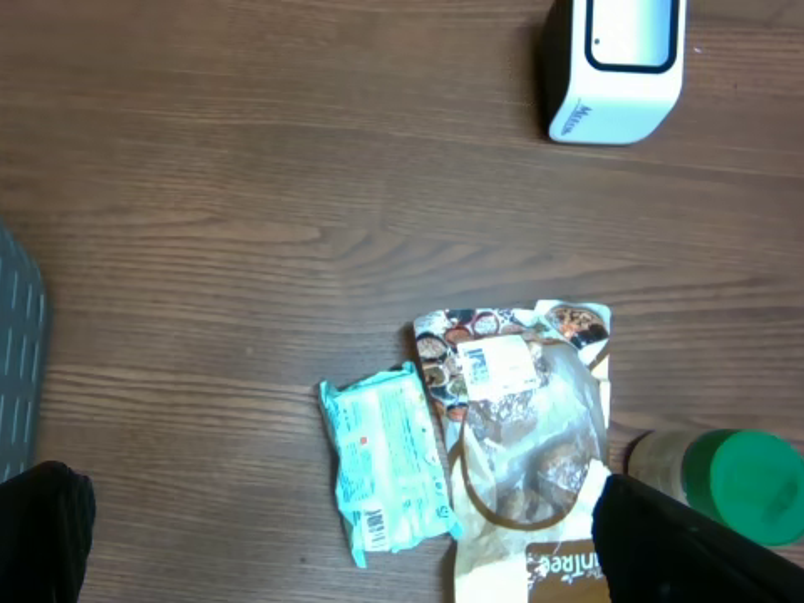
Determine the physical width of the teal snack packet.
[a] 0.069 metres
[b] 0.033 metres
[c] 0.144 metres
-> a
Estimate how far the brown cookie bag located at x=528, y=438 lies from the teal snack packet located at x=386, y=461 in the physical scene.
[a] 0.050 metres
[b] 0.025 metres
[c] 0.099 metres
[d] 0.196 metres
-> c
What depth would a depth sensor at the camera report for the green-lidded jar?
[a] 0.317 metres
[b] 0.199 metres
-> a
